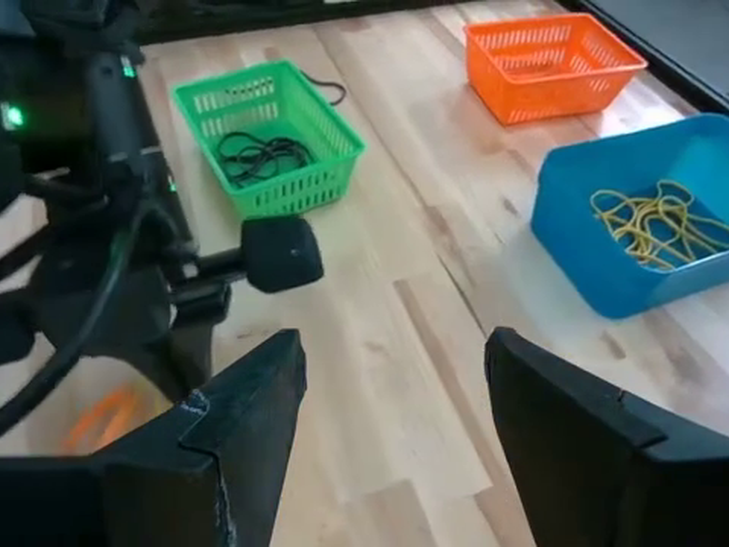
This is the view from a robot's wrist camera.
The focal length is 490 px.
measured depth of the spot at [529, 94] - 47.0 cm.
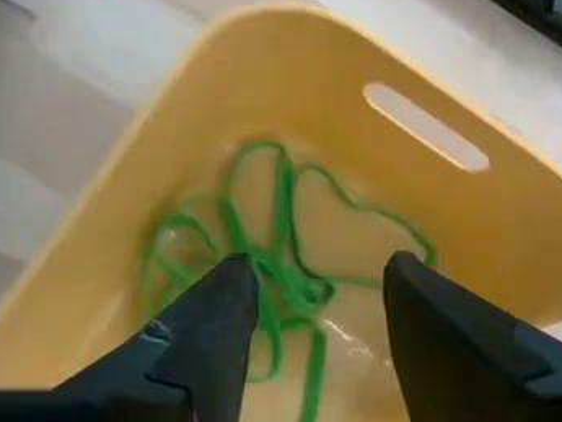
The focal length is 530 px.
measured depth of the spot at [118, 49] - 21.8 cm.
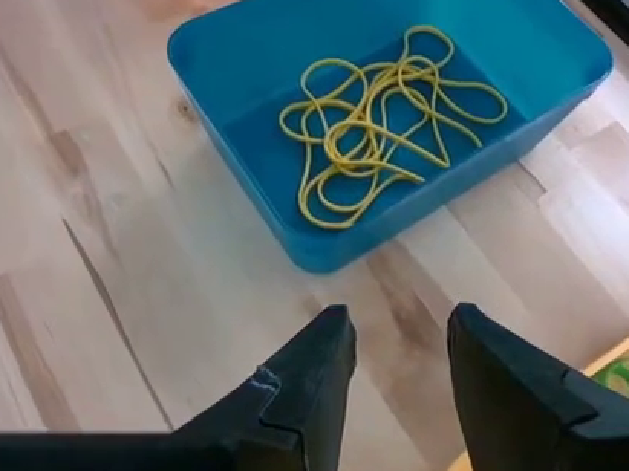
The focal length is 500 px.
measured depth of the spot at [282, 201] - 27.0 cm.
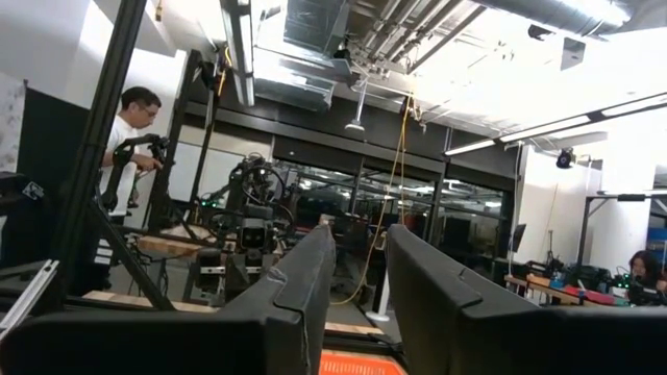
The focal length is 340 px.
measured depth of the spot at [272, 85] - 416.7 cm.
